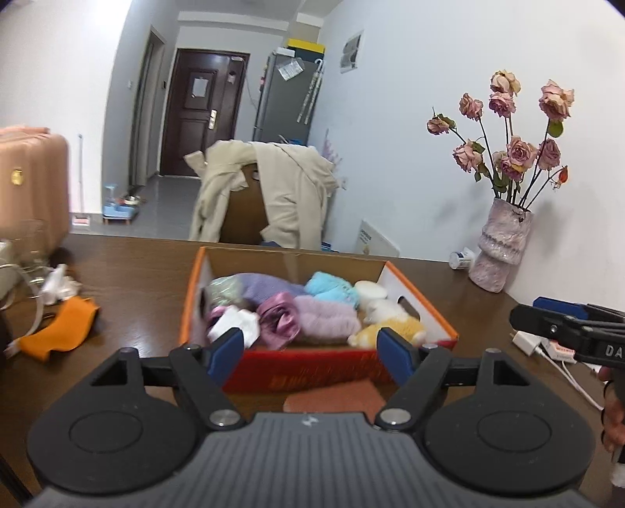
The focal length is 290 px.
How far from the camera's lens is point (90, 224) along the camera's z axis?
2086mm

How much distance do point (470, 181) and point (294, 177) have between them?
63.4 centimetres

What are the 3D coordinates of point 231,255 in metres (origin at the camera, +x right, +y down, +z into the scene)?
(-0.124, -0.008, 0.438)

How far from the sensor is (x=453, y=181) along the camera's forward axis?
3.029 feet

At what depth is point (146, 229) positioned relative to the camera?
225.4cm

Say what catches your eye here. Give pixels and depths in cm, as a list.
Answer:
- box (320, 371): 28.2 cm

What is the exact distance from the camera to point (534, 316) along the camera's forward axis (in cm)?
14.3

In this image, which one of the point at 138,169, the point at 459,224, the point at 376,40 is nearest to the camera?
the point at 459,224

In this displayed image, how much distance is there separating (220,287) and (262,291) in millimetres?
59

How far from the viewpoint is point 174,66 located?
3.285 metres

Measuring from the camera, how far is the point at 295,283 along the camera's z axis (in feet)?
1.587

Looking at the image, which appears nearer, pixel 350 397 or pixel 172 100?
pixel 350 397

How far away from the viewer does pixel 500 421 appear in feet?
0.161

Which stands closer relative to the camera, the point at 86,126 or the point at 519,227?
the point at 519,227

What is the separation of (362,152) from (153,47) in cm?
322.1

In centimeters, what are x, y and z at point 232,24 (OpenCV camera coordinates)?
(-113.8, -339.3, 305.3)

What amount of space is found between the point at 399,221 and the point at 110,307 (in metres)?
1.162

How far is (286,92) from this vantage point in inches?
98.83
